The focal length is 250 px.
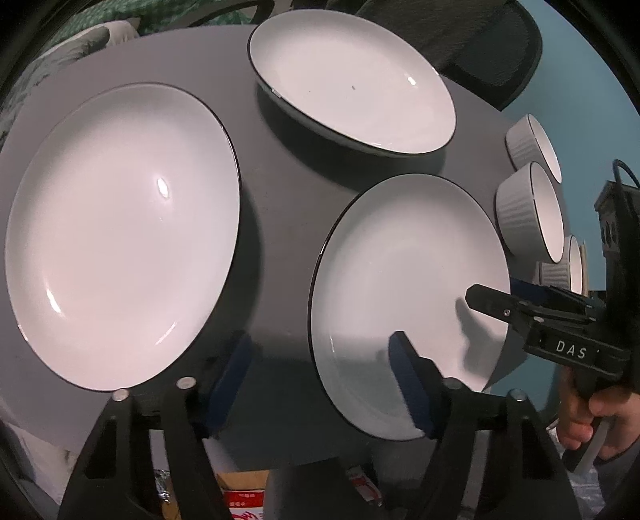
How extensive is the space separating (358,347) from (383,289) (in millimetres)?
38

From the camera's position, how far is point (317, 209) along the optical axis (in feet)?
0.452

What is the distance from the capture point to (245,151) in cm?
12.6

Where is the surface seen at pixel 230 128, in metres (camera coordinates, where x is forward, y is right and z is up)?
(0.124, -0.054, 0.086)

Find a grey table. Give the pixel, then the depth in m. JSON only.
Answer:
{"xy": [277, 225], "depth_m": 0.130}

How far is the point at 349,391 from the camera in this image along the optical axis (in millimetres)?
130

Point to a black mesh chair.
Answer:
(481, 45)

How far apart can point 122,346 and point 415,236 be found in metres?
0.187

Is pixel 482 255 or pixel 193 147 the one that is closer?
pixel 193 147

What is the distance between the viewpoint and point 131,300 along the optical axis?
0.099 meters

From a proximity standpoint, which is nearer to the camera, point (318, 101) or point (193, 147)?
point (193, 147)

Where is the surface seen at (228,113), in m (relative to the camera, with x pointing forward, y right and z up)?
(0.124, -0.057, 0.098)

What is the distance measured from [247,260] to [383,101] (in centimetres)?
15.4

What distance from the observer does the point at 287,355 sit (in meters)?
0.127

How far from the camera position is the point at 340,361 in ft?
0.434

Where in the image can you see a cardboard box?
(245, 497)

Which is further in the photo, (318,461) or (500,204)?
(500,204)

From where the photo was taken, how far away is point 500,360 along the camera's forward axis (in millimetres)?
189

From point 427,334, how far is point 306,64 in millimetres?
212

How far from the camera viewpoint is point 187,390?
65 millimetres
